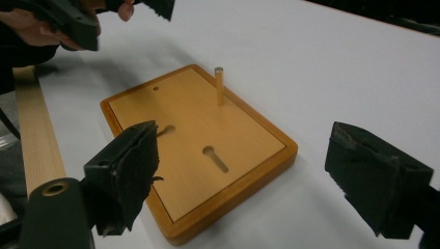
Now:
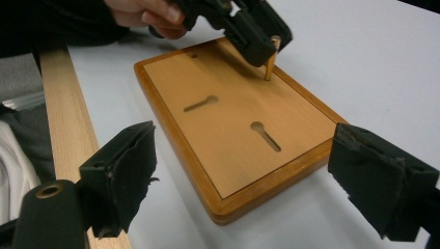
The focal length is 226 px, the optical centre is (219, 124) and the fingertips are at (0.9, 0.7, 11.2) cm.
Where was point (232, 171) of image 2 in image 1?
[183, 195]
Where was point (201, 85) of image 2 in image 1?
[161, 116]
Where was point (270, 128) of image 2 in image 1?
[220, 151]
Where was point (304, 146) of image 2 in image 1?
[249, 165]
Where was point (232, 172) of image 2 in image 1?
[183, 196]
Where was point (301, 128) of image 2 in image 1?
[248, 148]
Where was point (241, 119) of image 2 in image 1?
[194, 145]
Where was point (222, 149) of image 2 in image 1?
[176, 176]
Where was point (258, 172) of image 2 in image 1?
[206, 194]
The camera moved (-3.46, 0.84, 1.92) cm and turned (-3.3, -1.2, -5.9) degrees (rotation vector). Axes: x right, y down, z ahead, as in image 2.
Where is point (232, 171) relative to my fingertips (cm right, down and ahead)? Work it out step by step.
In image 1: (183, 195)
Lens distortion: small
With the camera's turn undone = (183, 195) rotated by (3.3, 1.2, 5.9) degrees = (182, 177)
Parallax in x = 182 - 232 = -50 px
Pixels from centre = 182 - 219 = -37 px
Depth = (focal length * move right - pixels from centre * move ahead) / parallax = (226 * (-3.46) - (-37) * 1.92) / (-50) = (-781.96 - (-71.04)) / (-50) = -710.92 / (-50) = 14.2 cm
Right of the camera = (x - centre x) * depth / focal length = (232 - 219) * 14.2 / 226 = 0.8 cm
Down from the camera = (y - centre y) * depth / focal length = (171 - 124) * 14.2 / 226 = 3.0 cm
From the fingertips = (right, down, depth) - fingertips = (0.8, 3.0, 14.2) - (0.9, 0.7, 11.2) = (-0.1, 2.3, 3.0) cm
Would closing now pinch that exact spot? no
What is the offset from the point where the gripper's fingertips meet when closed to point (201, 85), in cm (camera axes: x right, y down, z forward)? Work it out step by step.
In image 1: (161, 116)
Lens distortion: small
With the camera's turn undone = (161, 116) rotated by (3.3, 1.2, 5.9) degrees = (168, 97)
Parallax in x = 168 - 201 = -33 px
Pixels from centre = 168 - 219 = -51 px
Depth = (focal length * move right - pixels from centre * move ahead) / parallax = (226 * (-3.46) - (-51) * 1.92) / (-33) = (-781.96 - (-97.92)) / (-33) = -684.04 / (-33) = 20.7 cm
Right of the camera = (x - centre x) * depth / focal length = (201 - 219) * 20.7 / 226 = -1.6 cm
Down from the camera = (y - centre y) * depth / focal length = (85 - 124) * 20.7 / 226 = -3.6 cm
From the fingertips = (right, down, depth) - fingertips = (-1.6, -3.6, 20.7) - (0.9, 0.7, 11.2) = (-2.5, -4.3, 9.5) cm
Would closing now pinch that exact spot? no
